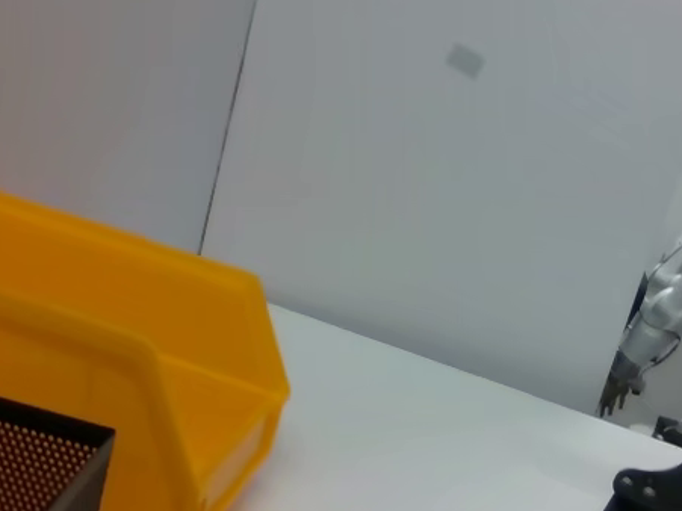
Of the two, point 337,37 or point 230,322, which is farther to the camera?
point 337,37

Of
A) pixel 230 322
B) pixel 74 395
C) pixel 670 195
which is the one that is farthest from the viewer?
pixel 670 195

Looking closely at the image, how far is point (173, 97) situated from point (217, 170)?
13.8 cm

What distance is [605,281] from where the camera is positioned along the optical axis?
2.723ft

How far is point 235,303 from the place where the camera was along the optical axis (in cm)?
51.2

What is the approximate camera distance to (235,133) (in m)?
0.87

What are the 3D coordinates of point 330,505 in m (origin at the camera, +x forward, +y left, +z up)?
(0.539, 0.006, -0.146)

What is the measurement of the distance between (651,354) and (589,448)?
1.34 m

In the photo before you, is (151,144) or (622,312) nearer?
(151,144)

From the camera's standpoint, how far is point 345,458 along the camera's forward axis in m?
0.60

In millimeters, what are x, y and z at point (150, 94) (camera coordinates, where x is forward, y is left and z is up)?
(718, 148, 126)

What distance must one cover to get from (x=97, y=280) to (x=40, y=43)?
0.16 m

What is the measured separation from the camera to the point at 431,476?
0.61m

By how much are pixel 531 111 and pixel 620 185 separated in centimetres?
10.1

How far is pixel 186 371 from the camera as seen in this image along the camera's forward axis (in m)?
0.52

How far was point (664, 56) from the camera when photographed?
2.560ft

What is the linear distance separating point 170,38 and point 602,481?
0.47m

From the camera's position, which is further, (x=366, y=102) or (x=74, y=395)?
(x=366, y=102)

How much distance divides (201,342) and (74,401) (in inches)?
4.97

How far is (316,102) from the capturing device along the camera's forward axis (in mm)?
851

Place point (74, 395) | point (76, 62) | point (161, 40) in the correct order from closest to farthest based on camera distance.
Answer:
point (74, 395), point (76, 62), point (161, 40)

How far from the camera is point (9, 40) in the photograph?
54.0 cm

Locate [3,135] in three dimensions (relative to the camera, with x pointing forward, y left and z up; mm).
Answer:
(561, 205, 73)
